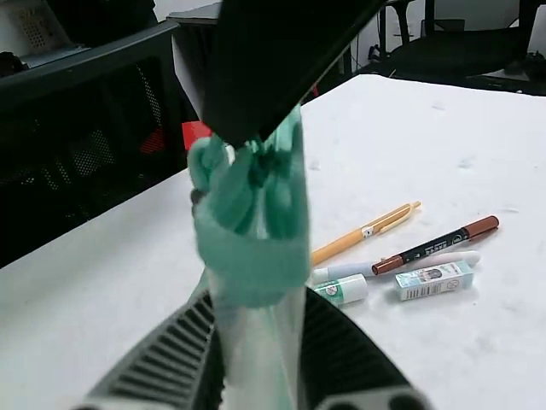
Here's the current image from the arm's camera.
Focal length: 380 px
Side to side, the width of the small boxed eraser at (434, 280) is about 2.0 cm.
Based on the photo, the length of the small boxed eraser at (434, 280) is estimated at 5.8 cm.
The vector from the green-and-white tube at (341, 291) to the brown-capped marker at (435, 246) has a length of 8.9 cm.
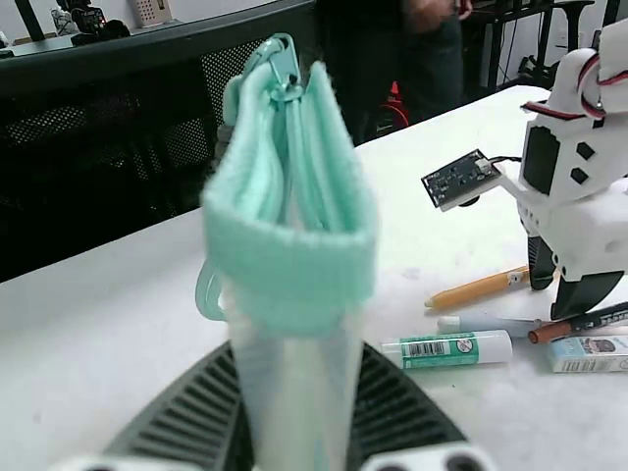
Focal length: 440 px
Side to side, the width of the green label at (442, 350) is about 1.7 cm.
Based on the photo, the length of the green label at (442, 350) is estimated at 4.7 cm.
